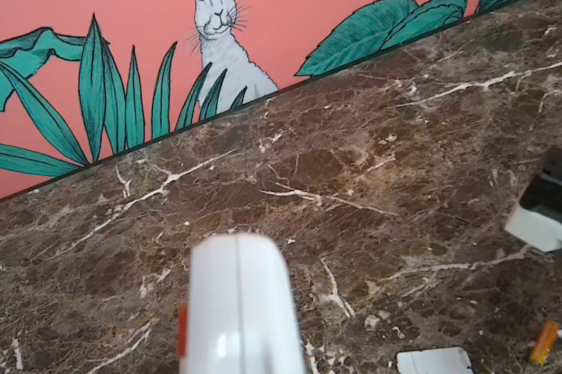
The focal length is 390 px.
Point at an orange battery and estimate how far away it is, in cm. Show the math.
Pixel: (551, 328)
Edge pixels: (534, 364), (554, 322)
Apparent size = sqrt((554 - 534)^2 + (364 - 322)^2) = 47 px
Physical size ≈ 4.3 cm
Distance from the camera = focal length * physical size / apparent size = 390 * 4.3 / 47 = 35.7 cm
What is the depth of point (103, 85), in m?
0.576
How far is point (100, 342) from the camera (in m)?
0.430
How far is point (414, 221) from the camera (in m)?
0.455
